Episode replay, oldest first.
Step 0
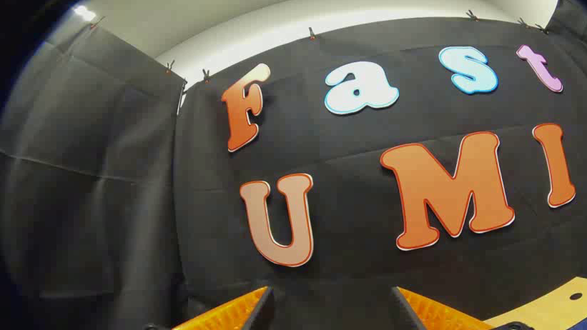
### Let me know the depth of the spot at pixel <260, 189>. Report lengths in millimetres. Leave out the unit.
735

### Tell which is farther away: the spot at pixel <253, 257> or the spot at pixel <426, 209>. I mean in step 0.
spot at pixel <253, 257>

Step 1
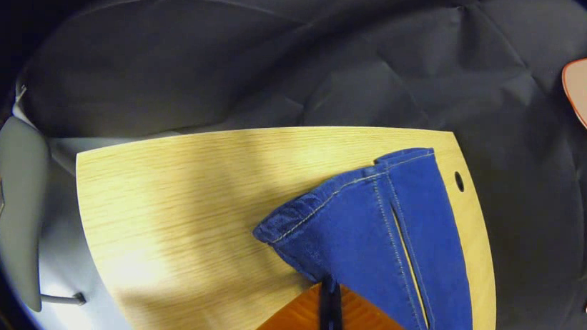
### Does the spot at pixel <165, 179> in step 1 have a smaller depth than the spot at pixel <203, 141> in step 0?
Yes.

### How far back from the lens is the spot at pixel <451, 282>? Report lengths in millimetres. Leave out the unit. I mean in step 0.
458

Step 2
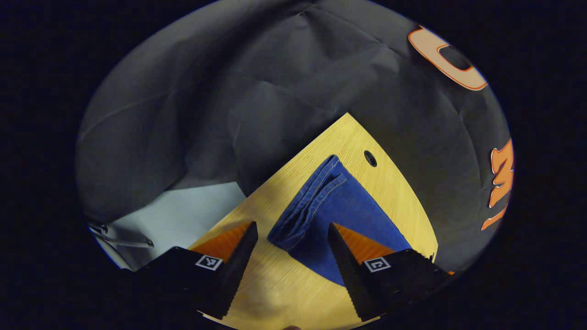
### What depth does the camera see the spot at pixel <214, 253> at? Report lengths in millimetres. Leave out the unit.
73

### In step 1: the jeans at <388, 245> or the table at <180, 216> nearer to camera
table

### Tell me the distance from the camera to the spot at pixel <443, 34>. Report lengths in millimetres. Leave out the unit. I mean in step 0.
530

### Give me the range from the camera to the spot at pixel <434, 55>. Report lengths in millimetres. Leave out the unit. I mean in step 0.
533

